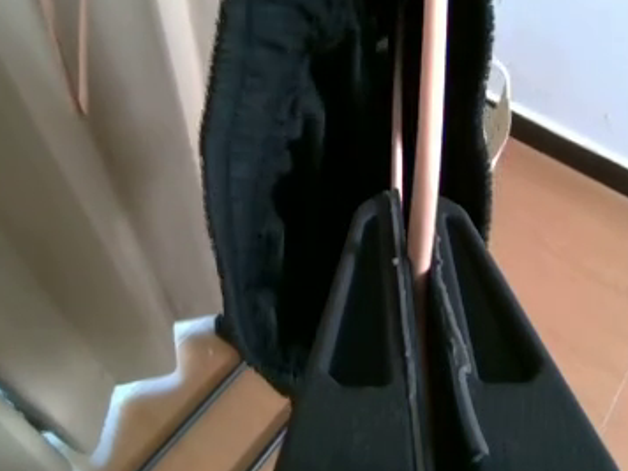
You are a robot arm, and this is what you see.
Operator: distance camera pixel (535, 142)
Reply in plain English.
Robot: Pixel (535, 142) appears at a camera distance of 165.9 cm.
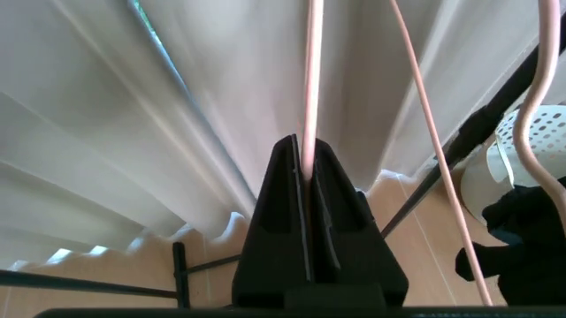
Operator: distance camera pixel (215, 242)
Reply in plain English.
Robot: Pixel (215, 242) appears at a camera distance of 116.0 cm.
